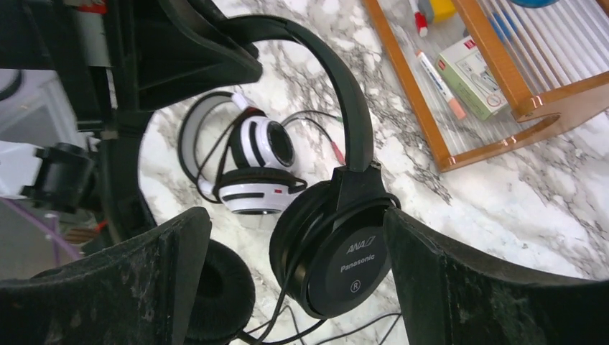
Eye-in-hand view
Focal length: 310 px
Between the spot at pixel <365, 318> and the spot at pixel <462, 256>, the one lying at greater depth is the spot at pixel <365, 318>.
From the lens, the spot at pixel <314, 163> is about 47.3 cm away.
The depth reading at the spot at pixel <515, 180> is 42.1 cm.
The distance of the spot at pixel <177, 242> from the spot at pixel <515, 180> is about 45.3 cm.
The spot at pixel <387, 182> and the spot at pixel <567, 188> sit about 23.3 cm from each other.
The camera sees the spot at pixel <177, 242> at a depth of 11.3 cm.
